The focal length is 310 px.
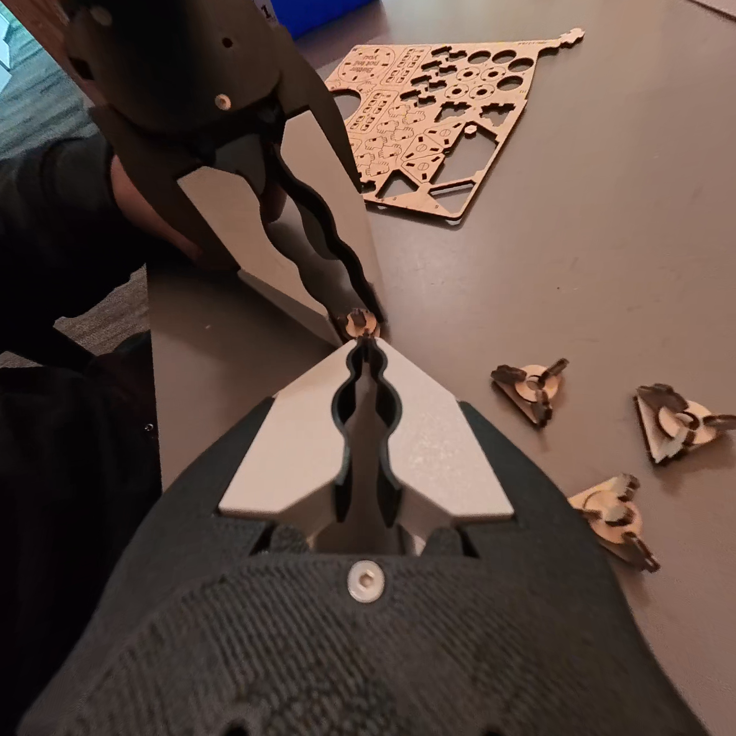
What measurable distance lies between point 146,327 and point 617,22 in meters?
1.518

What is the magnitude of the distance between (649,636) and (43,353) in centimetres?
59.9

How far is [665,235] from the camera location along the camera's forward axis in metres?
0.159

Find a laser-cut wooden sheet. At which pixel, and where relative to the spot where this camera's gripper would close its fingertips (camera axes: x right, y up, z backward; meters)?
[430, 119], offset (0.047, 0.171, -0.079)

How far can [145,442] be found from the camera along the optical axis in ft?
0.889

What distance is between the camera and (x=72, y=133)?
2171 millimetres

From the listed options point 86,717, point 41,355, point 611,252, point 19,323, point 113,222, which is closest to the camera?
point 86,717

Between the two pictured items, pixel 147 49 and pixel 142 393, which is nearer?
pixel 147 49

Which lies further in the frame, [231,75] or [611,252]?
[611,252]

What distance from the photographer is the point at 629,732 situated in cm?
3.7

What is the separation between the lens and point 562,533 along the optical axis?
61 mm

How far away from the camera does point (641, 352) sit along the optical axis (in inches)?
5.58

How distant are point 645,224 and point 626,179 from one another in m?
0.035

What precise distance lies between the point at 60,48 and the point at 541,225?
195.0cm

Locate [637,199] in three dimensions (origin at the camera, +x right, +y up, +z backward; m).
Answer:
(0.149, 0.093, -0.170)

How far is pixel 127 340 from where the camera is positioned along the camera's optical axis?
39.4cm

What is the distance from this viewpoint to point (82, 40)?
0.358 feet

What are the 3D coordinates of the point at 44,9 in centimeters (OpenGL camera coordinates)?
(-113.0, 125.3, -107.8)
